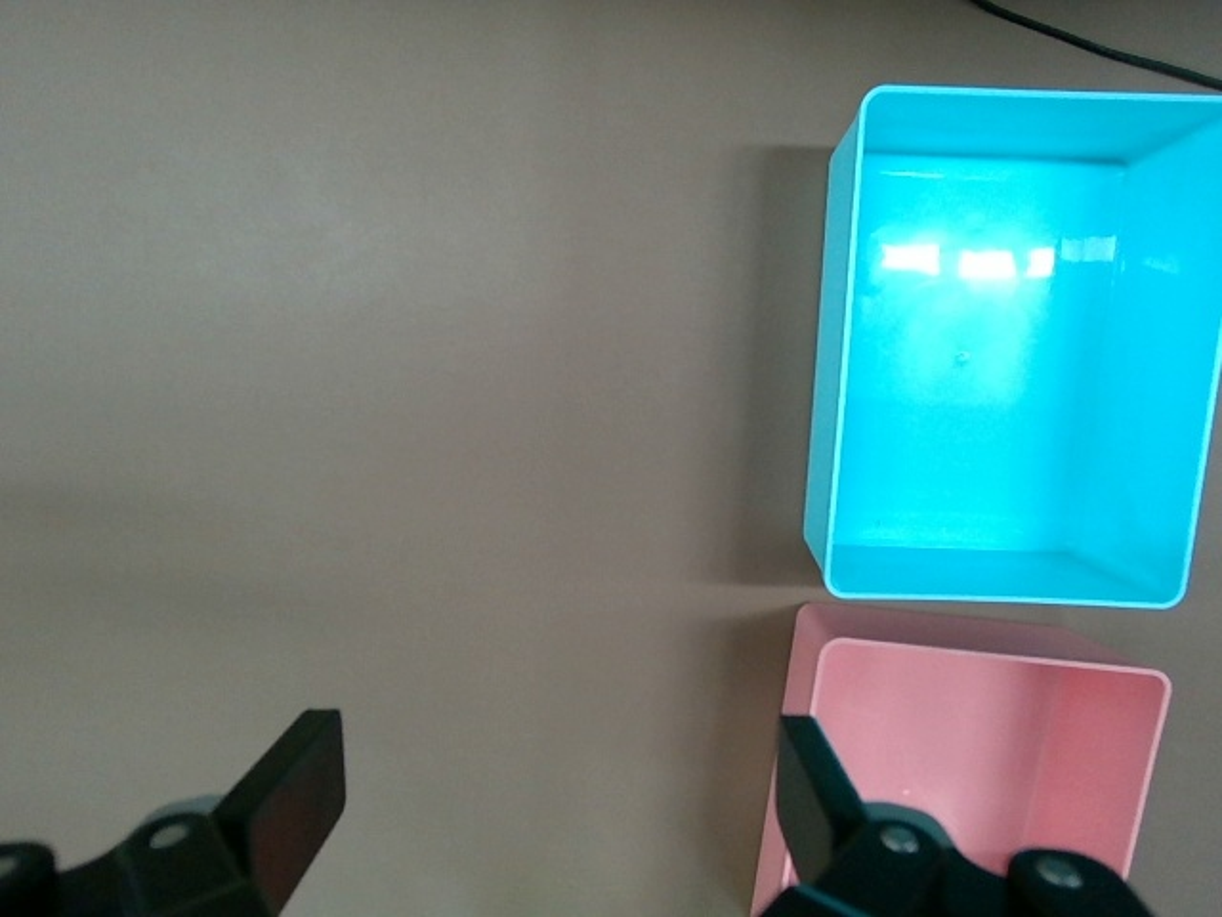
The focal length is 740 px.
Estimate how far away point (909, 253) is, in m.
0.547
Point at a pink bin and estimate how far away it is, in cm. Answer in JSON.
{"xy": [1012, 730], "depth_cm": 59.5}
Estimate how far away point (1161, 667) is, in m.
0.587
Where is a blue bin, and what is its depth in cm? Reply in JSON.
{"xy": [1020, 316], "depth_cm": 55.3}
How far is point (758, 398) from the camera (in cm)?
56.4
